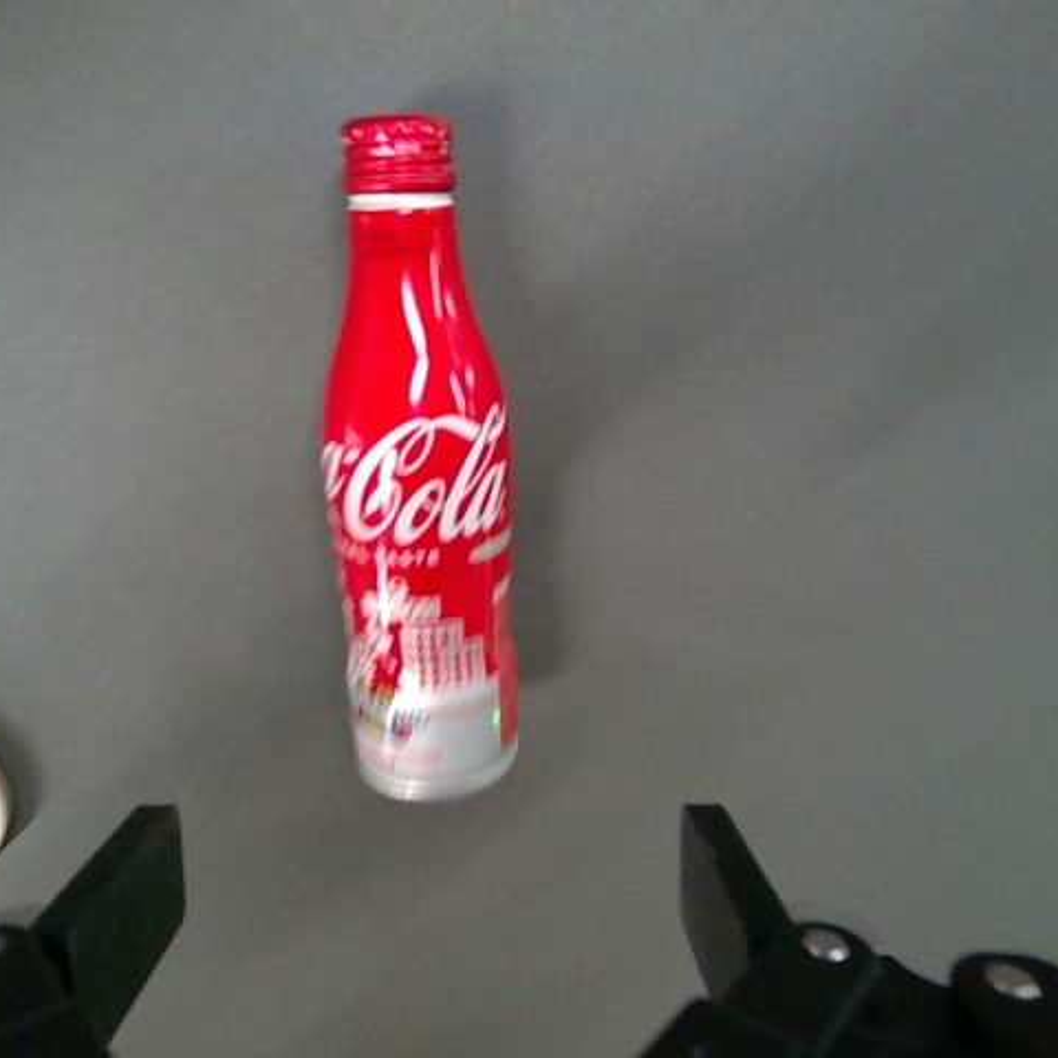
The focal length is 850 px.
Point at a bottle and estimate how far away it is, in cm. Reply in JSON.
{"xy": [413, 413], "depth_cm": 19.0}
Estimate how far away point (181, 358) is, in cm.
24.2
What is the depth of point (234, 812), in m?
0.295
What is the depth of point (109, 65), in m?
0.216
